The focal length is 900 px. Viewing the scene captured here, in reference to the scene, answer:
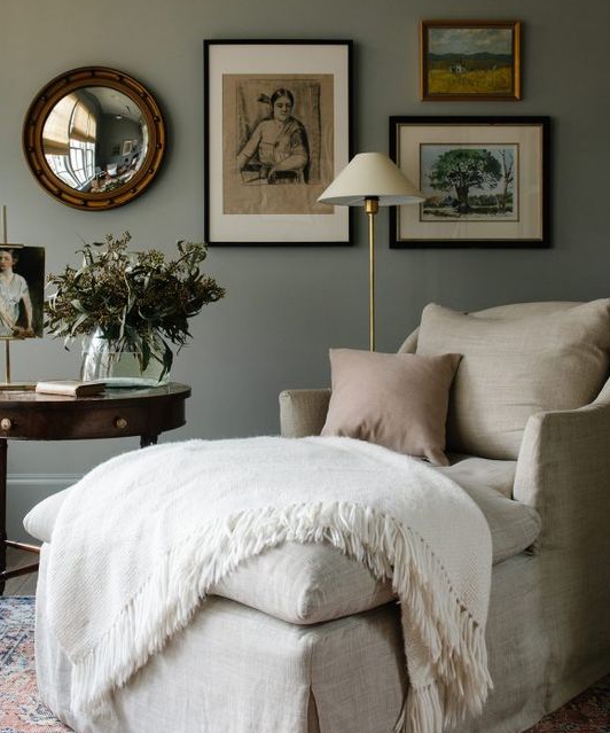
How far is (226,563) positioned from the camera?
1.59 metres

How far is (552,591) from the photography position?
6.88ft

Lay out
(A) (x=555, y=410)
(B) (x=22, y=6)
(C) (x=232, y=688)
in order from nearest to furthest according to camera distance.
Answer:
(C) (x=232, y=688)
(A) (x=555, y=410)
(B) (x=22, y=6)

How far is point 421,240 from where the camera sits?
3494mm

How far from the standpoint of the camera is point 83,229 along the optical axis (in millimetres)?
3479

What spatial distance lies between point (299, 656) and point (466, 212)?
2.37m

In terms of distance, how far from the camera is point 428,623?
1.62 metres

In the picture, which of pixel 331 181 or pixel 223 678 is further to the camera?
pixel 331 181

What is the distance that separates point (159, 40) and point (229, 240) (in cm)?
81

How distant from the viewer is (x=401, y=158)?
3482mm

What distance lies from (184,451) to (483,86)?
2.12 metres

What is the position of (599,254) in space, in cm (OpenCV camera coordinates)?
(115, -44, 354)

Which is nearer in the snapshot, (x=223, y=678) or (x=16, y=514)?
(x=223, y=678)

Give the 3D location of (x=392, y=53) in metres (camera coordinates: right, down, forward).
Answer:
(0.34, -1.21, 3.47)

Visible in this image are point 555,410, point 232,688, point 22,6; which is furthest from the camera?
point 22,6

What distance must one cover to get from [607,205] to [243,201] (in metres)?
1.42

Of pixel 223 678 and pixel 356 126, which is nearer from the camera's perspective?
pixel 223 678

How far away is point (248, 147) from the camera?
11.3 feet

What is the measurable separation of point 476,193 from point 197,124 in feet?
3.64

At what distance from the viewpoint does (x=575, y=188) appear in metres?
3.53

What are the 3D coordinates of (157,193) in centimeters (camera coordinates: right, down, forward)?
(-57, -67, 346)

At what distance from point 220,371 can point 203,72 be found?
1.15 meters

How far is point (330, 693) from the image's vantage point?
150 centimetres
